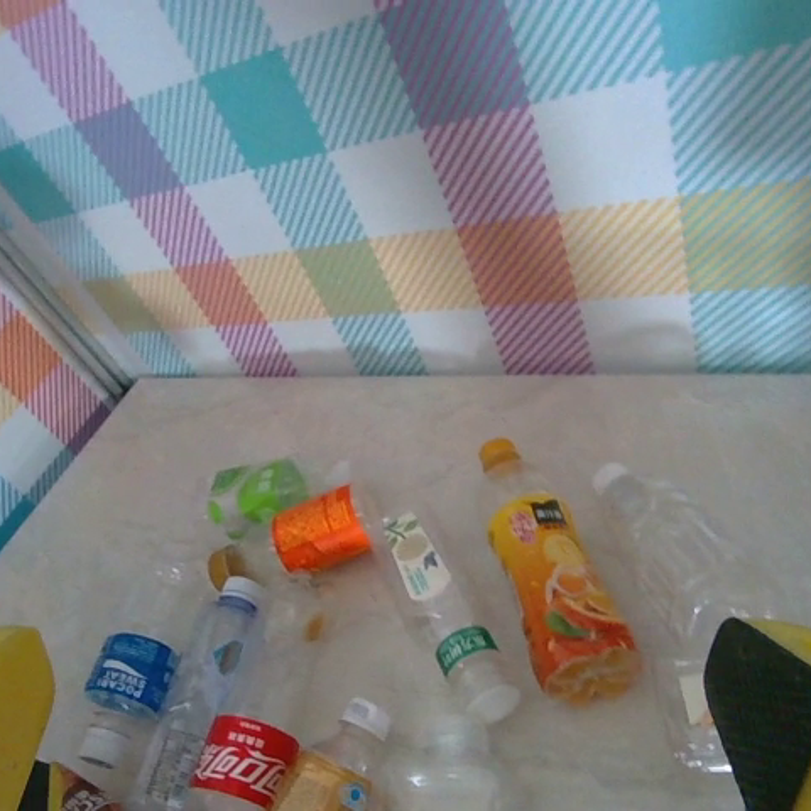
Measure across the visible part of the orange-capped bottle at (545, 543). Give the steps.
True size ≈ 20.0 cm
Endpoints: (510, 441), (597, 696)
Apparent size = √((597 - 510)² + (696 - 441)²) = 269 px
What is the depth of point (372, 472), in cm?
63.6
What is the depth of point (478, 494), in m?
0.567
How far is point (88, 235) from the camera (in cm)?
76.7
